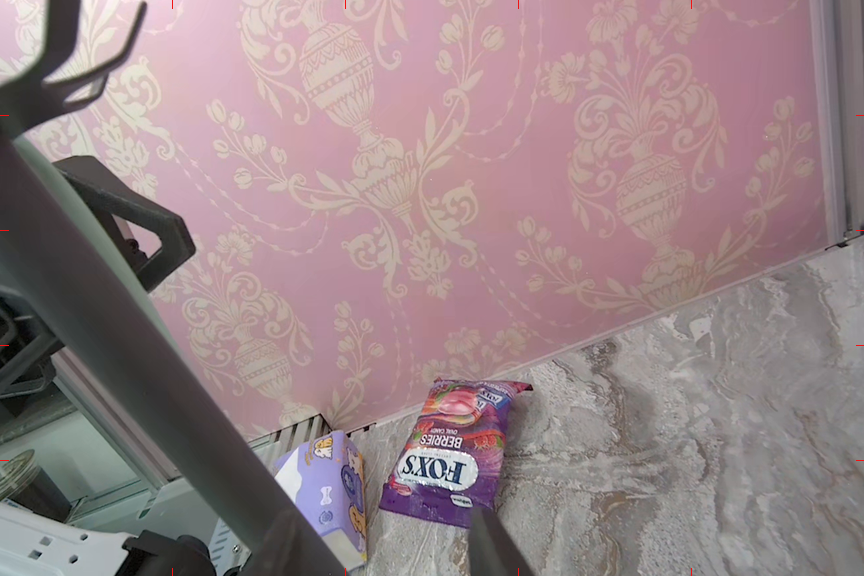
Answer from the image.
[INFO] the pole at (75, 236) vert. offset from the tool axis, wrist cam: up by 51 mm
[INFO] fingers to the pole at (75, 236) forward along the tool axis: 33 mm
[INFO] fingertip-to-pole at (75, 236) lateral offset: left by 71 mm
